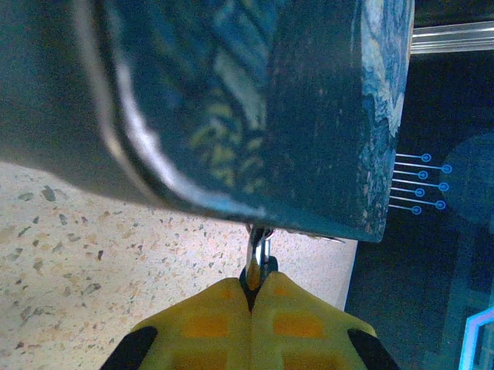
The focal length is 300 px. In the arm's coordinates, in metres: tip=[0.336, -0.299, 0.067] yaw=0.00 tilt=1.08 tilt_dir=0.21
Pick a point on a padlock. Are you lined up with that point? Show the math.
Padlock: pixel (254, 271)
Going straight down, the gripper lands at: (132, 252)
Offset right in the picture ≈ -0.003 m
Offset up in the picture ≈ 0.011 m, after correcting for the viewing angle (in raw pixels, the point is below the landing spot)
Picture right, in the arm's axes = (cos(yaw), sin(yaw)) = (cos(0.00), sin(0.00)) = (1.000, 0.000)
Picture up, in the arm's axes = (-sin(yaw), cos(yaw)) = (0.000, 1.000)
Move = offset right × picture right + offset up × picture up = -0.003 × (1.000, 0.000) + 0.011 × (0.000, 1.000) = (-0.003, 0.011) m
New position = tip + move = (0.336, -0.299) + (-0.003, 0.011) = (0.333, -0.288) m
Length of the move = √((-0.003)² + 0.011²) = 0.011 m
Lined up (within 0.02 m)? 0.011 < 0.02, so yes
